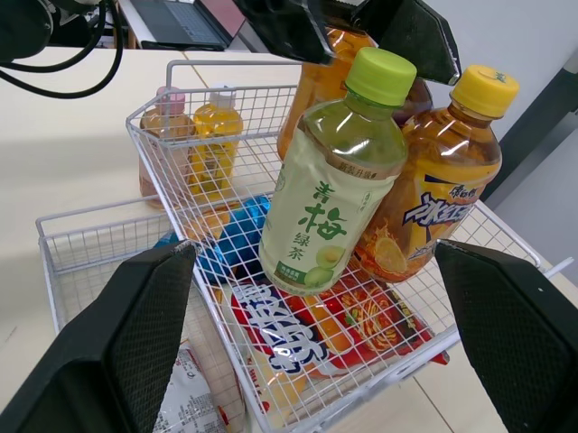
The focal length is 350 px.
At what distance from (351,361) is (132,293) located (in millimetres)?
246

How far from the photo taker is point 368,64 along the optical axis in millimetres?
152

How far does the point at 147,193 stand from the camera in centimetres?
42.5

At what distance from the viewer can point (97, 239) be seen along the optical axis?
1.203 ft

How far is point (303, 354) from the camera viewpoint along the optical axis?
268 millimetres

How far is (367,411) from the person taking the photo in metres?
0.349

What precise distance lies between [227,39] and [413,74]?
1107mm

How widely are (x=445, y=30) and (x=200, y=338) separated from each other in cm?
31.6

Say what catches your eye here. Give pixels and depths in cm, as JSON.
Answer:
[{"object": "yellow-capped orange bottle", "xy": [438, 198], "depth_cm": 19.8}, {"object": "green bottle", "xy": [330, 193], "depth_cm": 17.6}]

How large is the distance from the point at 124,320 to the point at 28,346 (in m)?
0.322

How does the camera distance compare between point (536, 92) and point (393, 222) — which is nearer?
point (393, 222)

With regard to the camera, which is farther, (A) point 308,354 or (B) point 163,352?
(A) point 308,354

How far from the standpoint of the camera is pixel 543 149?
700 millimetres

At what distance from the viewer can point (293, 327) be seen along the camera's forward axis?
28.2 cm

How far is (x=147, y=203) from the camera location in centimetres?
43.8

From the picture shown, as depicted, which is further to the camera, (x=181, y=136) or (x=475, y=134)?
(x=181, y=136)

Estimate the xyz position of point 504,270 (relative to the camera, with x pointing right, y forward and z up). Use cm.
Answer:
(4.5, 7.3, -1.1)

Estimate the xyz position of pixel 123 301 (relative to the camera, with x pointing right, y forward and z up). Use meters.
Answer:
(-0.031, 0.065, -0.015)
